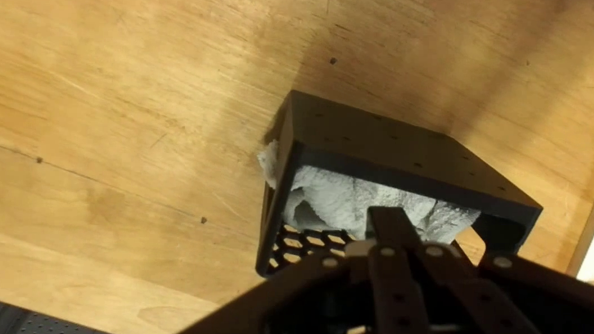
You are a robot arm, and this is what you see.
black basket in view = yes
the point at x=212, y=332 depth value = 3.4 inches
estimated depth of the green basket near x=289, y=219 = not visible
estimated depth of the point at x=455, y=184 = 7.8 inches
